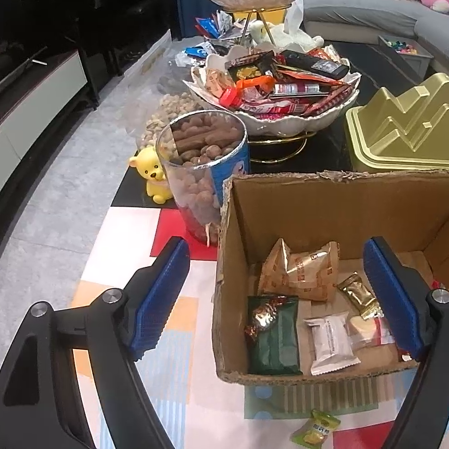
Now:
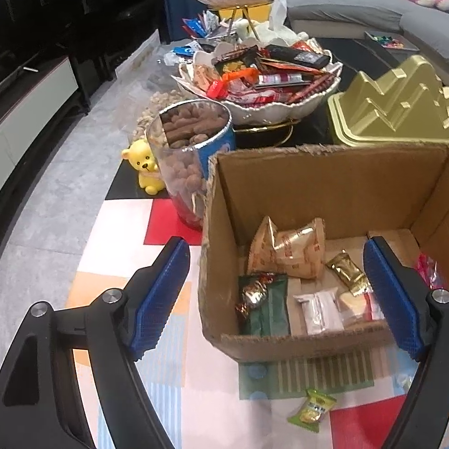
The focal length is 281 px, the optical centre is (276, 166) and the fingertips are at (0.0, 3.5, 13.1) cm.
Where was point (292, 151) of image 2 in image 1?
[311, 177]
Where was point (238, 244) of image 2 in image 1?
[249, 263]
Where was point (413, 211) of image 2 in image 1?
[429, 235]
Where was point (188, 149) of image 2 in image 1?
[200, 165]
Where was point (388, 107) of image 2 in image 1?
[409, 127]
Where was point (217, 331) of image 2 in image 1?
[229, 364]
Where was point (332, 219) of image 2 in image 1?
[346, 242]
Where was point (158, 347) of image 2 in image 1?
[159, 351]
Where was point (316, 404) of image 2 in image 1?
[320, 426]
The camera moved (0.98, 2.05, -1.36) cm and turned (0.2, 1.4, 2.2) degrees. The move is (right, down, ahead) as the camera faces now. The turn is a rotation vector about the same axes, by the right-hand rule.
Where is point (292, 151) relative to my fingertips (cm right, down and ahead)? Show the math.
Same point in image 1: (311, 177)
Lens distortion: small
Without the rotation = (311, 177) rotated by (-0.2, -1.4, -2.2) degrees = (304, 177)
Disparity in y = 177 - 151 = 26 px
Pixels from centre = 177 - 166 = 11 px
Depth = (focal length * move down - pixels from centre * move ahead) / disparity = (281 * 2.05 - 11 * (-1.36)) / 26 = (576.05 - (-14.96)) / 26 = 591.01 / 26 = 22.7 cm
Right of the camera = (x - centre x) * depth / focal length = (292 - 276) * 22.7 / 281 = 1.3 cm
Down from the camera = (y - centre y) * depth / focal length = (151 - 166) * 22.7 / 281 = -1.2 cm
From the fingertips = (right, down, depth) - fingertips = (1.3, -1.2, 22.7) - (0.0, 3.5, 13.1) = (1.3, -4.7, 9.6) cm
Between the fingers? no
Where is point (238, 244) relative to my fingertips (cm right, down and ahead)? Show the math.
Same point in image 1: (249, 263)
Lens distortion: too large to triangulate
Depth ~ 30.9 cm
Right of the camera ~ -4.3 cm
Down from the camera ~ 8.9 cm
From the fingertips = (right, down, depth) - fingertips = (-4.3, 8.9, 30.9) - (0.0, 3.5, 13.1) = (-4.3, 5.4, 17.8) cm
Between the fingers? no
